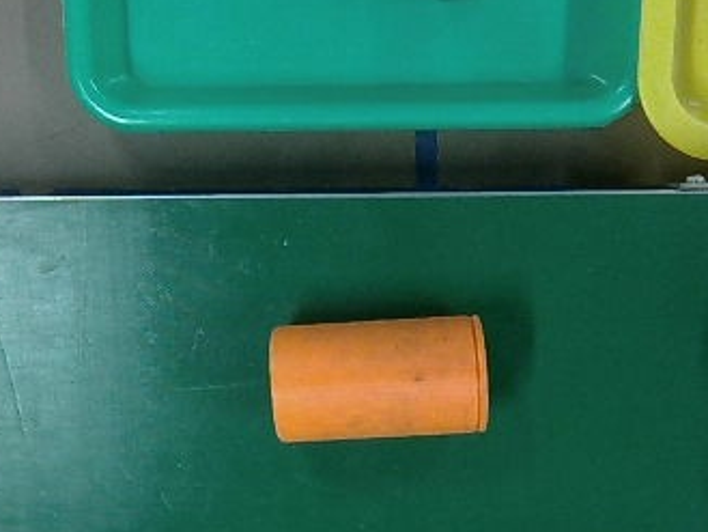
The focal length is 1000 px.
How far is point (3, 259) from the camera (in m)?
0.409
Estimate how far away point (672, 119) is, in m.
0.423
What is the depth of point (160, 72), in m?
0.456
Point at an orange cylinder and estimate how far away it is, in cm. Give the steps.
Location: (386, 378)
Opposite edges: (272, 385), (487, 373)
Apparent size = sqrt((487 - 272)^2 + (385 - 373)^2) = 215 px
Physical size: about 8.1 cm
Distance from the camera = focal length * physical size / apparent size = 1000 * 8.1 / 215 = 37.7 cm
